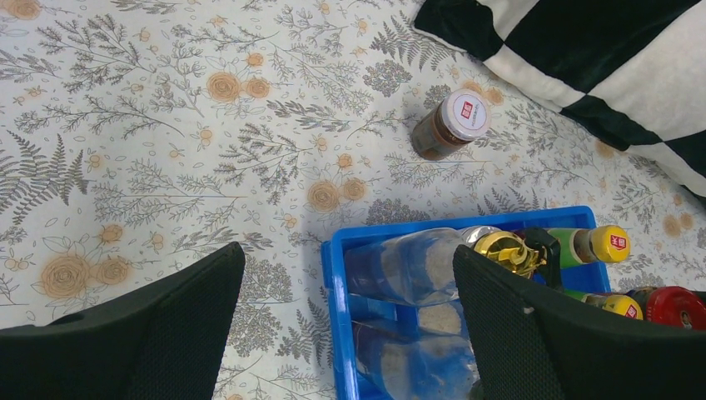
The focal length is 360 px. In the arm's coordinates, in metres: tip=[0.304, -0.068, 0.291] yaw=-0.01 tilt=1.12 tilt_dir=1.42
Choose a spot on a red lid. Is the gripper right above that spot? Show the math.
Red lid: pixel (675, 306)
Going straight down, the gripper lands at: (282, 273)
Error right in the image ~ 0.326 m
Error up in the image ~ -0.032 m
Image right, in the arm's axes = (cos(yaw), sin(yaw)) = (cos(-0.01), sin(-0.01)) = (1.000, -0.010)
Image up, in the arm's axes = (-sin(yaw), cos(yaw)) = (0.010, 1.000)
Move = error right * image right + error up * image up = 0.326 * (1.000, -0.010) + (-0.032) * (0.010, 1.000) = (0.326, -0.035) m
Goal = tip + move = (0.304, -0.068) + (0.326, -0.035) = (0.630, -0.103) m
Length of the move = sqrt(0.326**2 + (-0.035)**2) = 0.328 m
Lined up (within 0.02 m)? 0.328 >= 0.02, so no
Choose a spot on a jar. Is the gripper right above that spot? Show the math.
Jar: pixel (457, 122)
Going straight down, the gripper lands at: (282, 273)
Error right in the image ~ 0.179 m
Error up in the image ~ 0.168 m
Image right, in the arm's axes = (cos(yaw), sin(yaw)) = (cos(-0.01), sin(-0.01)) = (1.000, -0.010)
Image up, in the arm's axes = (-sin(yaw), cos(yaw)) = (0.010, 1.000)
Move = error right * image right + error up * image up = 0.179 * (1.000, -0.010) + 0.168 * (0.010, 1.000) = (0.181, 0.166) m
Goal = tip + move = (0.304, -0.068) + (0.181, 0.166) = (0.485, 0.098) m
Length of the move = sqrt(0.181**2 + 0.166**2) = 0.246 m
Lined up (within 0.02 m)? 0.246 >= 0.02, so no
